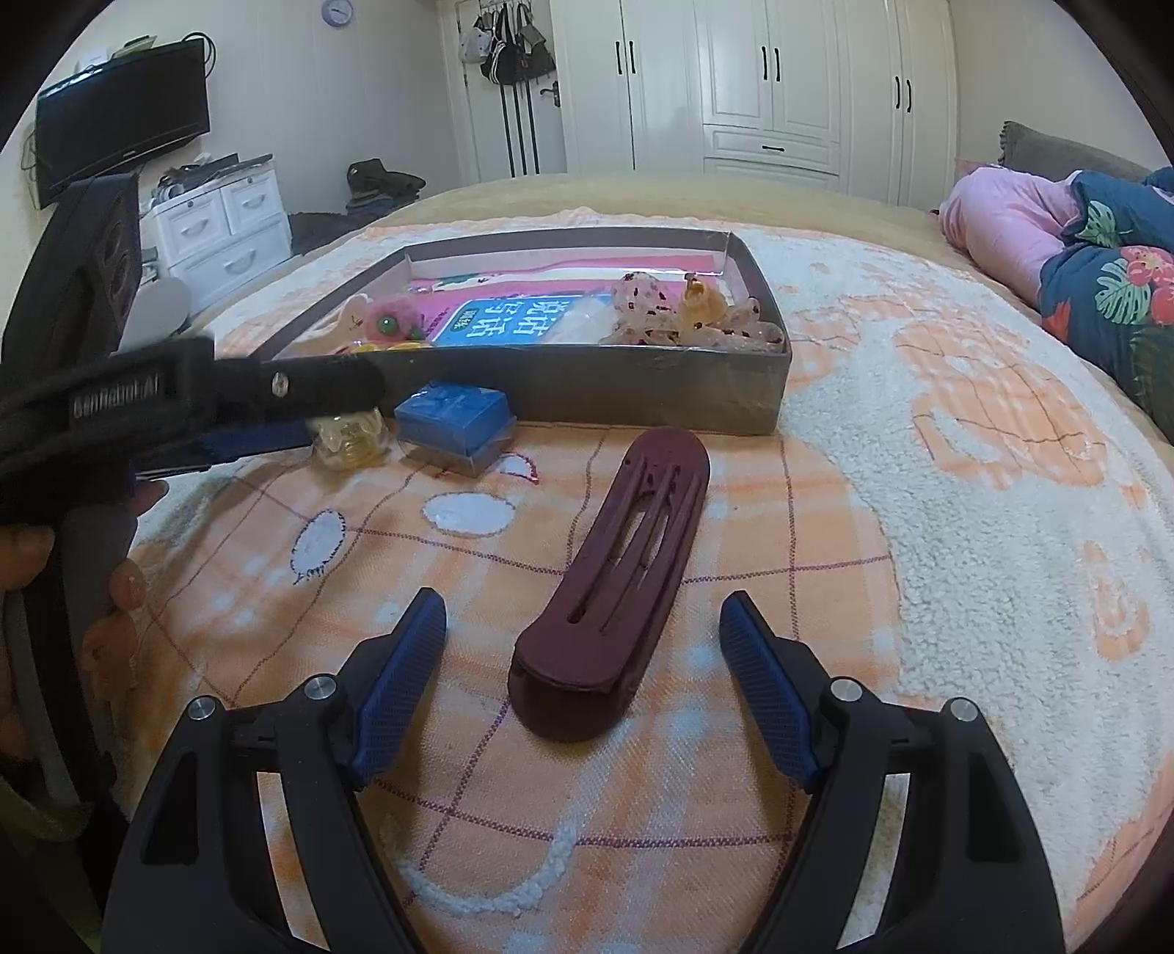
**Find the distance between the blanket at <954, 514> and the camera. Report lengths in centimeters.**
13.1 centimeters.

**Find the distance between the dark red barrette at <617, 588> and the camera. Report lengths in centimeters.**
12.0 centimeters.

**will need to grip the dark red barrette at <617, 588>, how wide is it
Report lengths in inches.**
1.2 inches.

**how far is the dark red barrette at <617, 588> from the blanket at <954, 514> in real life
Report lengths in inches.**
5.4 inches.

